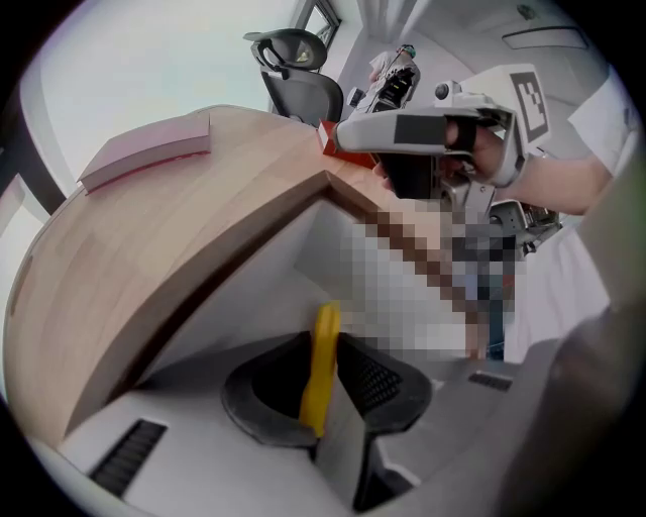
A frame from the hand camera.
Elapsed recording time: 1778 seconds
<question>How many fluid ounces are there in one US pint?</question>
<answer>16 fluid ounces</answer>
<question>Depth reading at the spot at (339, 233)? (Unit: centimeters) No need to be exact. Format: JSON</question>
<answer>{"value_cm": 8}</answer>
<question>I need to know: is the spot at (381, 367) nearer the camera than the spot seen at (323, 328) is? Format: JSON</question>
<answer>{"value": true}</answer>
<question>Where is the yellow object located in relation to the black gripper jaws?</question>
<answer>The yellow object is between the two black gripper jaws.</answer>
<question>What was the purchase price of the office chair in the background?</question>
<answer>The photo cannot show that.</answer>
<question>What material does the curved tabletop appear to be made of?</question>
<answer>The tabletop appears to be made of light-coloured wood.</answer>
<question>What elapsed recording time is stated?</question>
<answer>1778 seconds</answer>
<question>Which object, the spot at (250, 197) or the spot at (416, 257), has more distance to the camera? Format: JSON</question>
<answer>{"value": "spot at (250, 197)"}</answer>
